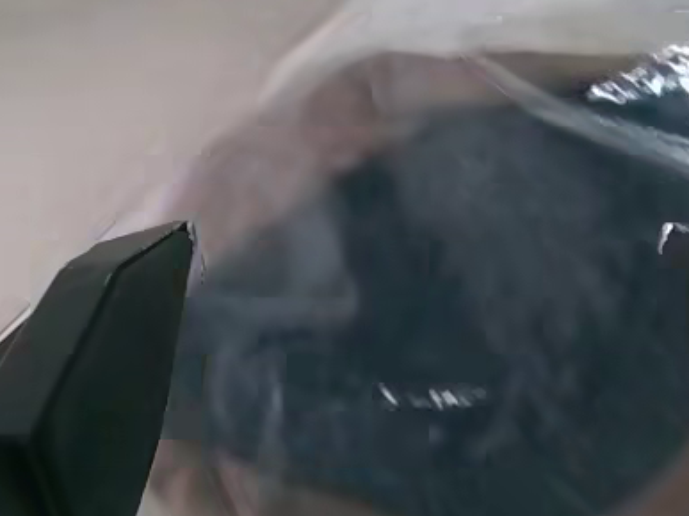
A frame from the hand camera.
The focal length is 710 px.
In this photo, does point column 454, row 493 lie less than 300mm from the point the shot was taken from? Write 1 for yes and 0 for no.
1
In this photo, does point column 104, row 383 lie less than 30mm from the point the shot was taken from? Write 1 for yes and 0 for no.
0
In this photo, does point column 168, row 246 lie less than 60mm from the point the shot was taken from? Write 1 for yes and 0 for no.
0
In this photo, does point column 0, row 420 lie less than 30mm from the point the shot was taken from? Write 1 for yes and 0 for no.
0
